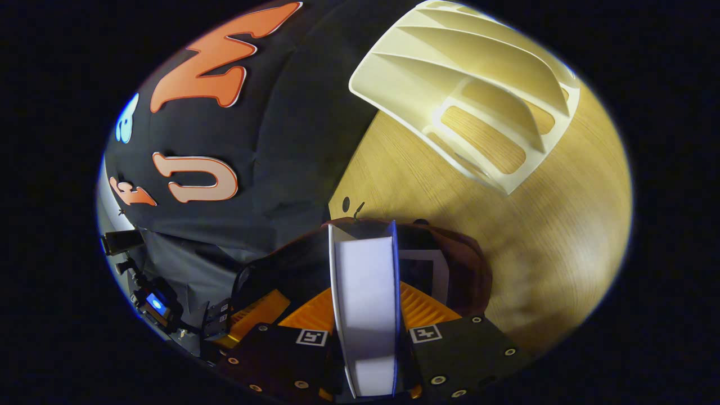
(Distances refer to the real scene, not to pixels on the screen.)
1. How far is the point at (457, 218) located from the point at (335, 85)?
approx. 40.7 cm
2. Determine whether the point at (335, 85) is positioned at a distance of less than 20 cm from the camera. Yes or no?
no
3. What distance separates the point at (228, 172) from the camera?
approx. 40.8 cm
4. Which lies at a shorter distance from the camera: the point at (457, 218) or the point at (321, 314)?
the point at (321, 314)
